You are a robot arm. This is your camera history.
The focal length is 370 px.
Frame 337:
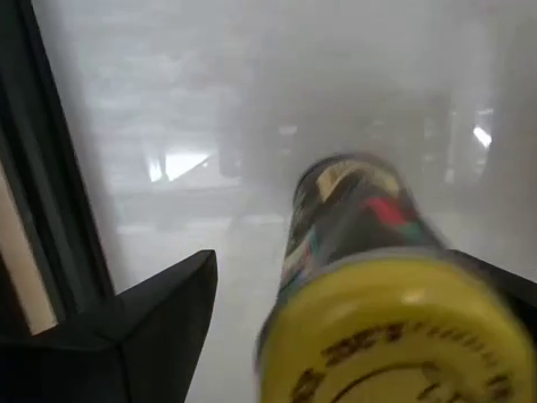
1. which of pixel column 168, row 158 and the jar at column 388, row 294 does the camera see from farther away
pixel column 168, row 158
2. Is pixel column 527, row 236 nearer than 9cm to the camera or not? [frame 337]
no
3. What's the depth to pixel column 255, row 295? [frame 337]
18.3cm
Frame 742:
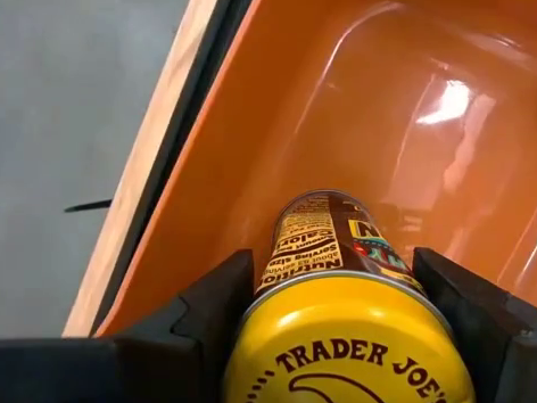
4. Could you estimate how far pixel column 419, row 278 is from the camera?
8.9cm
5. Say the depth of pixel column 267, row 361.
6.5cm
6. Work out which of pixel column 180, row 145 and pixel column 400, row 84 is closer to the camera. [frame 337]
pixel column 400, row 84
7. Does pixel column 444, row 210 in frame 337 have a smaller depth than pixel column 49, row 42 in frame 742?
yes
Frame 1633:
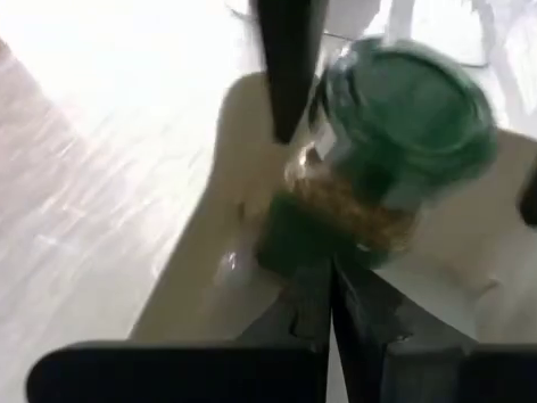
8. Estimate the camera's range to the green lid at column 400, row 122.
8.4cm
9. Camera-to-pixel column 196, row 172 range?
21.1cm
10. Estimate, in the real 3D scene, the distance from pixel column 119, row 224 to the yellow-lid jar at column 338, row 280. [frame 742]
17.9cm
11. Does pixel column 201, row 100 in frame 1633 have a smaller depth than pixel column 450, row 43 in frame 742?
no
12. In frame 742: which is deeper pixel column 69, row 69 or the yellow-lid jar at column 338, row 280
pixel column 69, row 69
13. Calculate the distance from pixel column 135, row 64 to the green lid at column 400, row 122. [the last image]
22.5cm
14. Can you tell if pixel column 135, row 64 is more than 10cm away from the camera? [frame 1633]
yes
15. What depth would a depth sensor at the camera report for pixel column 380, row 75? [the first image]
14.0cm
